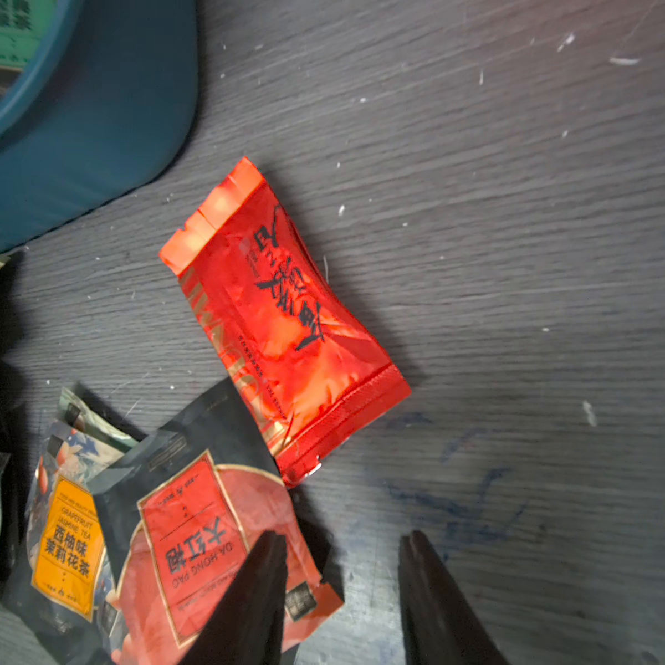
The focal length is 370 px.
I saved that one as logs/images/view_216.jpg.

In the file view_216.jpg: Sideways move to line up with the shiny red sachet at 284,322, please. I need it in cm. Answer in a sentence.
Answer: That's 2.4cm left.
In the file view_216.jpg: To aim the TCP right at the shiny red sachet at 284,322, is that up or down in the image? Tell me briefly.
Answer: Should be up.
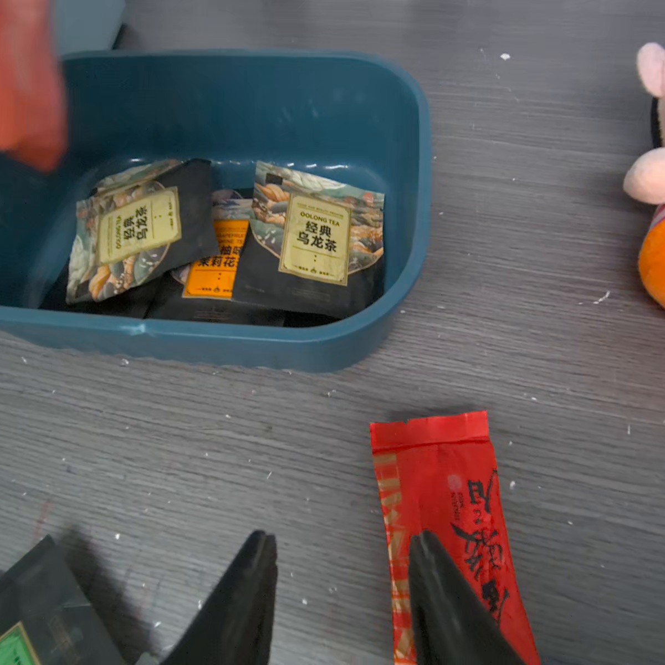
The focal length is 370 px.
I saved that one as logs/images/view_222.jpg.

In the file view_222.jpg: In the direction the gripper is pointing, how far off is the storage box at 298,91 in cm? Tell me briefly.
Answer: 19.0cm more.
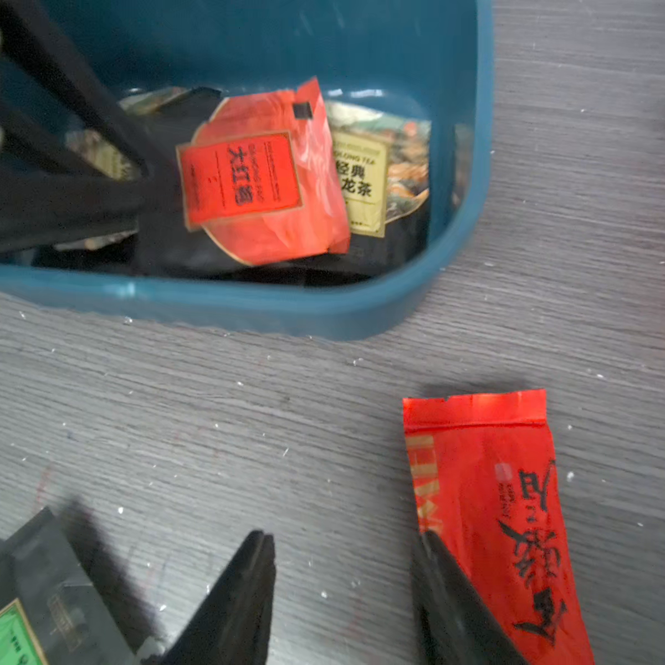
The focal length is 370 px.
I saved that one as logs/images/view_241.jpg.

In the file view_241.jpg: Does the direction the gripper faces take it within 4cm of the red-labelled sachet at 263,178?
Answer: No.
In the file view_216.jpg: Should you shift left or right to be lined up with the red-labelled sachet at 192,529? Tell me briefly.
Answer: Easy: left.
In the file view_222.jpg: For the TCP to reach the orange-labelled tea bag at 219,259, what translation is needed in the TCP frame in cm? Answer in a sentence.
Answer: It needs 7.2cm left, 3.3cm up and 13.1cm forward.
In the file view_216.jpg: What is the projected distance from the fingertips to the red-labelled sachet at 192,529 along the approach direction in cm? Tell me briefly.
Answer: 2.6cm from the fingertips.
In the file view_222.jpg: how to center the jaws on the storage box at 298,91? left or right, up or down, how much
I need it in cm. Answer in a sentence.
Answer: Shift 3.3cm left and 10.9cm up.
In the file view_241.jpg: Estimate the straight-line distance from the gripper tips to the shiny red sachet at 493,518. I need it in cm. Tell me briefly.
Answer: About 5.9cm.
